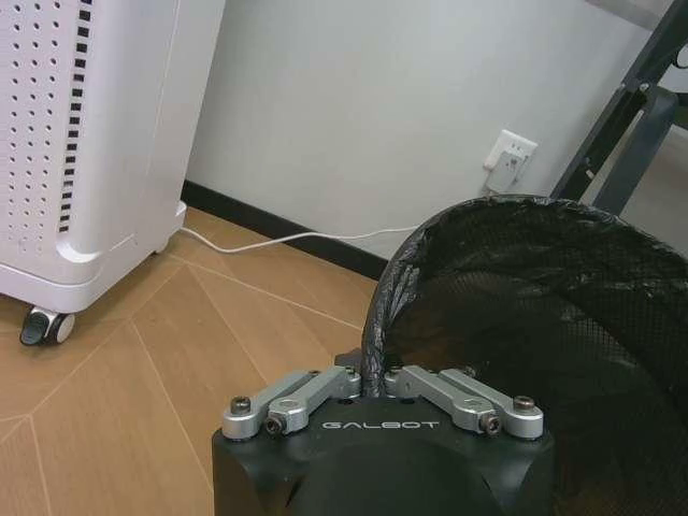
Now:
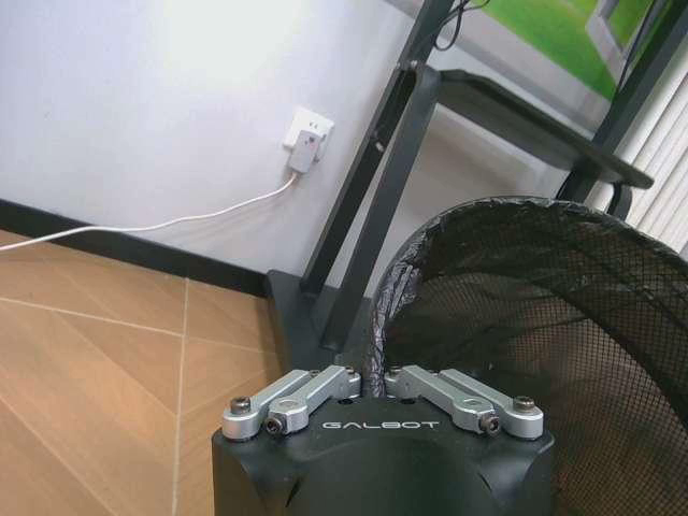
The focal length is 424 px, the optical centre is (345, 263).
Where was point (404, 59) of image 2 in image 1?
[632, 79]
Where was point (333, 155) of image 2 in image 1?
[534, 177]
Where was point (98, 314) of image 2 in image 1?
[315, 308]
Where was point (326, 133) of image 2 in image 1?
[528, 155]
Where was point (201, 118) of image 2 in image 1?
[410, 142]
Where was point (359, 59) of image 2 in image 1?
[575, 79]
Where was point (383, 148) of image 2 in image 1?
[592, 175]
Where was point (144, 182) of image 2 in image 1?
[356, 197]
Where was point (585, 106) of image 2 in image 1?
out of view
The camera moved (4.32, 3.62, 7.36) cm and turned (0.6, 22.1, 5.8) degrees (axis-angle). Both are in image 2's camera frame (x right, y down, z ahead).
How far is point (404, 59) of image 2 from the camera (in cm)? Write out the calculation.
In image 1: (632, 79)
Lens distortion: small
Without the rotation = (632, 79) rotated by (-0.6, -22.1, -5.8) degrees = (419, 95)
Parallax in y = 95 - 59 = 36 px
Pixels from centre = 95 - 263 = -168 px
Depth = (focal length · move down - pixels from centre · move ahead) / parallax = (424 · 3.62 - (-168) · 7.36) / 36 = (1534.88 - (-1236.48)) / 36 = 2771.36 / 36 = 77.0 cm
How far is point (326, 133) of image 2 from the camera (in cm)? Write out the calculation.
In image 1: (528, 155)
Lens distortion: small
Without the rotation = (528, 155) rotated by (-0.6, -22.1, -5.8) degrees = (344, 159)
Parallax in y = 159 - 133 = 26 px
Pixels from centre = 159 - 263 = -104 px
Depth = (focal length · move down - pixels from centre · move ahead) / parallax = (424 · 3.62 - (-104) · 7.36) / 26 = (1534.88 - (-765.44)) / 26 = 2300.32 / 26 = 88.5 cm
